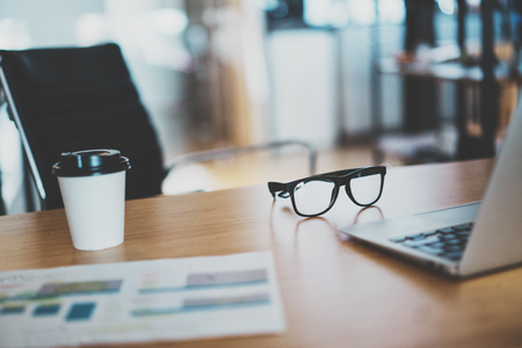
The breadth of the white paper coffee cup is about 69 mm.
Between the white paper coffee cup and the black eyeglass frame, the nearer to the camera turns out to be the white paper coffee cup.
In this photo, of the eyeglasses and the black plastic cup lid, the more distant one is the eyeglasses.
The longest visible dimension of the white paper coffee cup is 112 mm.
